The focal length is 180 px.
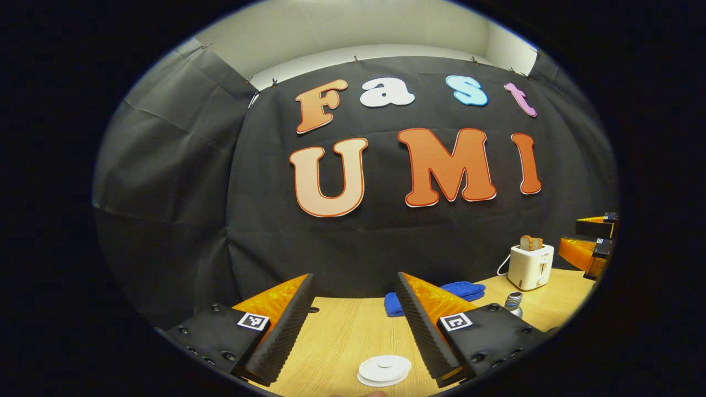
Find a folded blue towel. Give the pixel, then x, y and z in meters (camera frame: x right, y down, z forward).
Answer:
[460,291], at (0.358, 0.336, 0.435)

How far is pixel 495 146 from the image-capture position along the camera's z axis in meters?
0.484

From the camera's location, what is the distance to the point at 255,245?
0.644 m

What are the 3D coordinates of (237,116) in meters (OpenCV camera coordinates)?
(-0.667, -0.566, 0.740)

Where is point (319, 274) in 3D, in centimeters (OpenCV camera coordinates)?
(-13.6, 33.0, 64.4)

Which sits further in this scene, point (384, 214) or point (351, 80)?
point (351, 80)

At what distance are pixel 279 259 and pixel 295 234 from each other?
5.98 inches

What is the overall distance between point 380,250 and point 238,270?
62.0 cm

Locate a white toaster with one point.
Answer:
(530,266)

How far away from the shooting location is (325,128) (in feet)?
2.306

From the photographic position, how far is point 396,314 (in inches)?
17.04

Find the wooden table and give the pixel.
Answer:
(336, 336)

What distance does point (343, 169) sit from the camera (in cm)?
65.3

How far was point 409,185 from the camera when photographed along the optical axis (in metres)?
0.591

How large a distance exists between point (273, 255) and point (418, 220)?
596 millimetres

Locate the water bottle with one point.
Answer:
[514,302]

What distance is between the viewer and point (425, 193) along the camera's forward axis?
570 millimetres

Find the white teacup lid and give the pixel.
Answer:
(384, 369)

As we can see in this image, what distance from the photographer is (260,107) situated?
2.655ft

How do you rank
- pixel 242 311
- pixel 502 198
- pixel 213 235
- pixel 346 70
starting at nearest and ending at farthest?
1. pixel 242 311
2. pixel 502 198
3. pixel 213 235
4. pixel 346 70

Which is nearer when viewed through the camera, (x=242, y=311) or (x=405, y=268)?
(x=242, y=311)

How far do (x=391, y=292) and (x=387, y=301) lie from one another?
7.6cm
